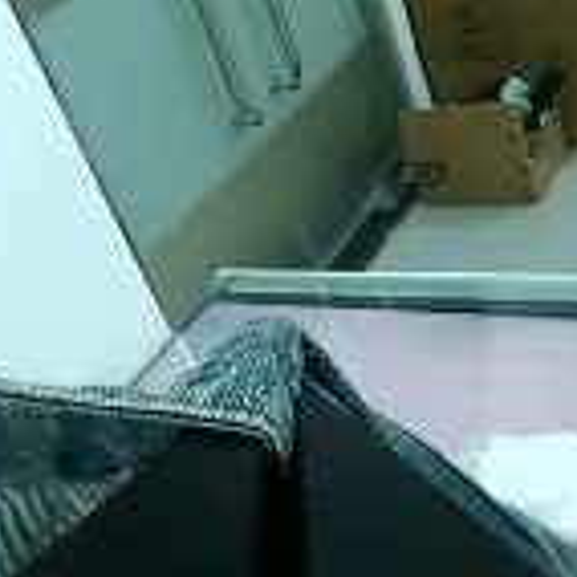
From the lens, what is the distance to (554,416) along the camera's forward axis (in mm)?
1043

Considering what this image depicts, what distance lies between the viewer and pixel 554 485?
94.2 centimetres

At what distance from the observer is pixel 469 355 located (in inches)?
46.95

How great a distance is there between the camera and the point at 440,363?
1.200 m

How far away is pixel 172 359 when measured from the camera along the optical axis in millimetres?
1451

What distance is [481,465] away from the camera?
99.0 centimetres

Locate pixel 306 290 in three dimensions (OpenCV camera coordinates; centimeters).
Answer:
(2.9, 0.3, 149.0)

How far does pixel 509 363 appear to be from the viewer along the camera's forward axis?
1152mm

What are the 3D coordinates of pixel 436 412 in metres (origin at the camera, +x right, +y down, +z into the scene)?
(0.178, 0.149, 1.119)

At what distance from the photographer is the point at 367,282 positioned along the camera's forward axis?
56.69 inches

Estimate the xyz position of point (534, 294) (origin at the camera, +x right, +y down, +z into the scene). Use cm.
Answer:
(32.7, 0.8, 124.6)

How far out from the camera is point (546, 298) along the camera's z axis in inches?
48.35
